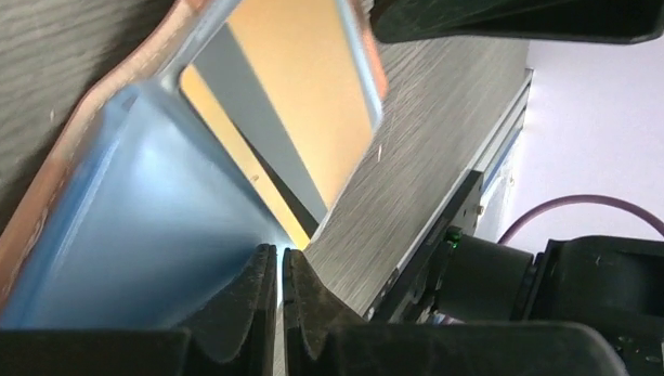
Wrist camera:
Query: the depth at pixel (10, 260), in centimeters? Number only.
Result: 8.2
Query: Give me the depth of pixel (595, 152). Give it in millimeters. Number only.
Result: 579
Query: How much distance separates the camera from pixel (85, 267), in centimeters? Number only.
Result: 9.3
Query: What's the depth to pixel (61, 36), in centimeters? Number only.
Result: 8.3
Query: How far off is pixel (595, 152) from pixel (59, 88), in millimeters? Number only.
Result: 611
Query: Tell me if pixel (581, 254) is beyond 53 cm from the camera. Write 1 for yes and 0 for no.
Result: 0
